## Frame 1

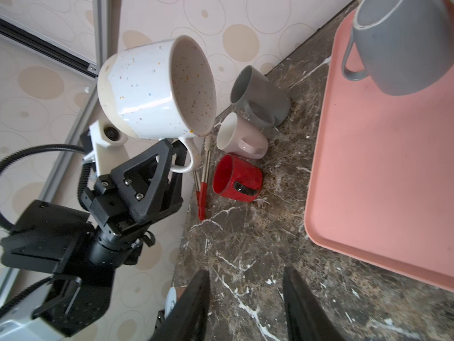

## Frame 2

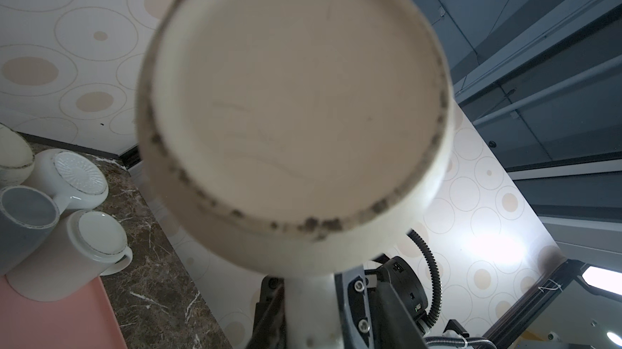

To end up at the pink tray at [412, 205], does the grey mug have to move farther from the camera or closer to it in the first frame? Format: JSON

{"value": "closer"}

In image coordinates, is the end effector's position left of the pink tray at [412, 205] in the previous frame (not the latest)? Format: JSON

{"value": true}

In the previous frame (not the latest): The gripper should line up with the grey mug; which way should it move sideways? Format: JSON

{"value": "right"}

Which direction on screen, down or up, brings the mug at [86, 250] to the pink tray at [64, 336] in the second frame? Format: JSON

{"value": "down"}

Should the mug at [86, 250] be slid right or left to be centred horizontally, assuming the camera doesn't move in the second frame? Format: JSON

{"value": "right"}

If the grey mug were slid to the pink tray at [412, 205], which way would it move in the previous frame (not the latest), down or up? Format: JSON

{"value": "down"}

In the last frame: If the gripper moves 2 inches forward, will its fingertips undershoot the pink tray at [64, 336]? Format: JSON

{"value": true}

